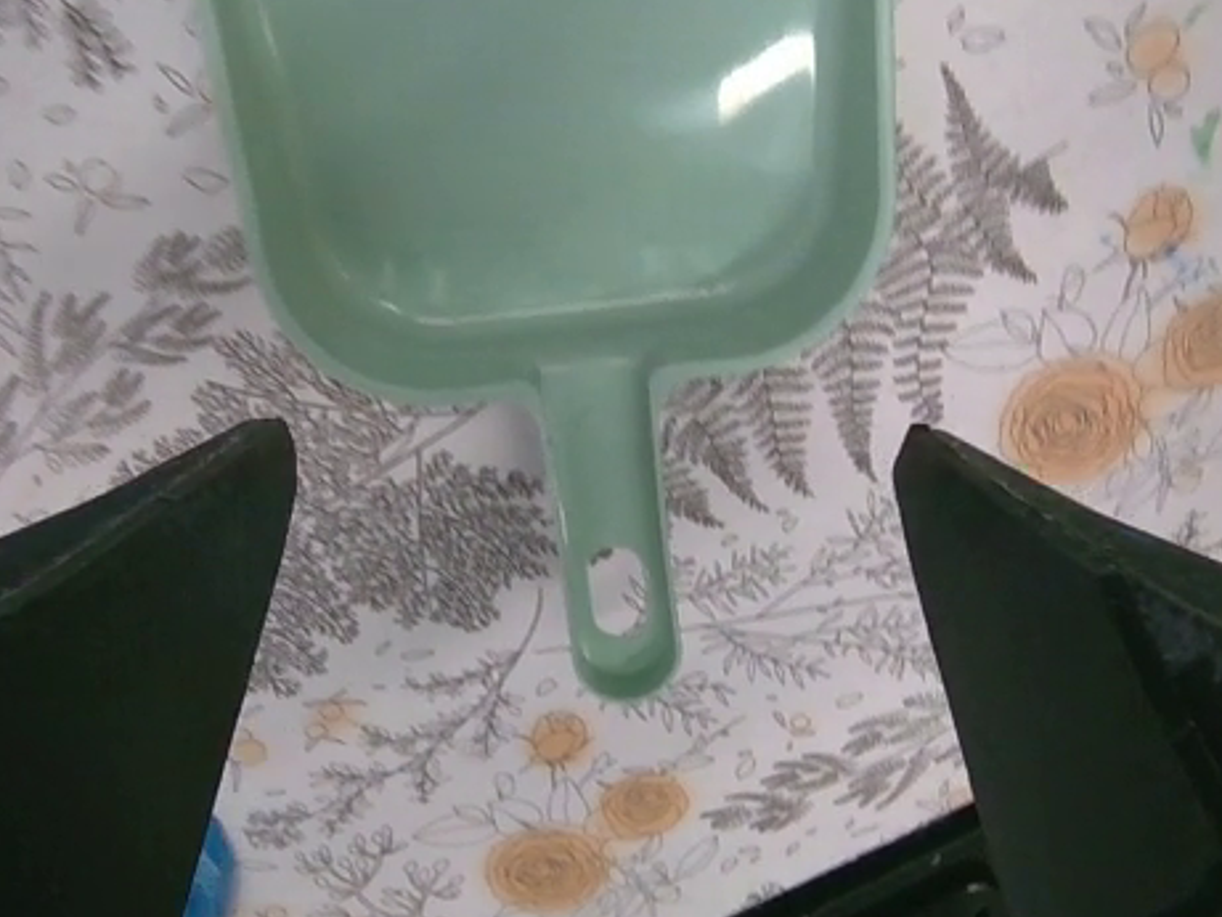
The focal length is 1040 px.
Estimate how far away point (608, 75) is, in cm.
23.6
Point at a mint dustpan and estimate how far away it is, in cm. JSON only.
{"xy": [552, 30], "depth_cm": 23.1}
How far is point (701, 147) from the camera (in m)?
0.243
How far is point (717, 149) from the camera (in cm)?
24.4
